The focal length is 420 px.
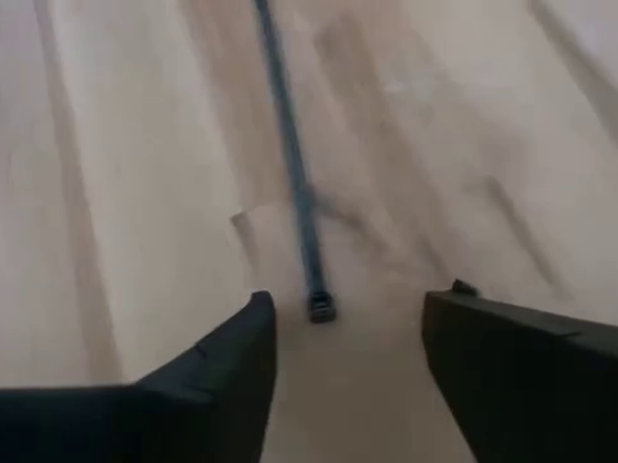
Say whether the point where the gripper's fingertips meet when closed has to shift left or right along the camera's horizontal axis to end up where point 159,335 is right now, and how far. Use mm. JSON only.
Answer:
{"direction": "left", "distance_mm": 53}

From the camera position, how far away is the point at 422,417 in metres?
0.10

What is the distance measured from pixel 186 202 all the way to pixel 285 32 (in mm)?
63

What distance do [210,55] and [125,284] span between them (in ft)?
0.26

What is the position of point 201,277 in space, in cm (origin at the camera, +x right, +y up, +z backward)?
(-3.1, -1.3, -11.9)

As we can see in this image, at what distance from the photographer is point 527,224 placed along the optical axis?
0.11 metres

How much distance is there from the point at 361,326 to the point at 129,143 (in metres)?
0.09

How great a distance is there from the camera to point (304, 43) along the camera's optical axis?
13.1 centimetres

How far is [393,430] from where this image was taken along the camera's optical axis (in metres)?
0.10

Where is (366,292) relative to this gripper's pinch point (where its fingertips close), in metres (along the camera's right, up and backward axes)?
(0.005, 0.003, -0.001)

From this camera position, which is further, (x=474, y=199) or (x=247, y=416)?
(x=474, y=199)

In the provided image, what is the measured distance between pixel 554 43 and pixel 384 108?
1.99 inches

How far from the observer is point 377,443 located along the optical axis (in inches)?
3.99

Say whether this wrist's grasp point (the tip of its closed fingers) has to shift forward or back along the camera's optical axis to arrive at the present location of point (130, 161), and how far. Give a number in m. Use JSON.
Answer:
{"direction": "forward", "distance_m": 0.024}

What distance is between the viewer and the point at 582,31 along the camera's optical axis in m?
0.12

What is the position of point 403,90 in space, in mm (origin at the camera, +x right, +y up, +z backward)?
(28, 41, -121)

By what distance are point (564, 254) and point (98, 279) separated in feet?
0.43

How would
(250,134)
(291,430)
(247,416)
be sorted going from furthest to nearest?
(250,134)
(291,430)
(247,416)

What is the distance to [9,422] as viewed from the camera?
35 mm

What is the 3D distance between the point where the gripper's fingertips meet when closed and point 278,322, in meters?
0.02

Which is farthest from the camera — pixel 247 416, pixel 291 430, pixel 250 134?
pixel 250 134

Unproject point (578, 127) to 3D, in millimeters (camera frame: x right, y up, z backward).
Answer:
(72, 28, -110)

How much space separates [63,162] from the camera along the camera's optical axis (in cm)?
13.7

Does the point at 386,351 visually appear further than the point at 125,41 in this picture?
No

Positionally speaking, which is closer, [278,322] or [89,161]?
[278,322]

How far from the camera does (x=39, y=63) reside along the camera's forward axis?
14.9 centimetres
